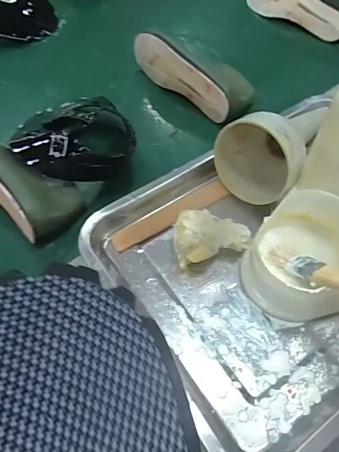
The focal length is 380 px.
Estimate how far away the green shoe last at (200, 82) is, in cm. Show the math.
Endpoints: (135, 36), (248, 109)
Actual size: about 21.3 cm
Size in pixels = sqrt((248 - 135)^2 + (109 - 36)^2) = 135 px
Distance from the camera = focal length * actual size / size in pixels = 380 * 21.3 / 135 = 60.0 cm
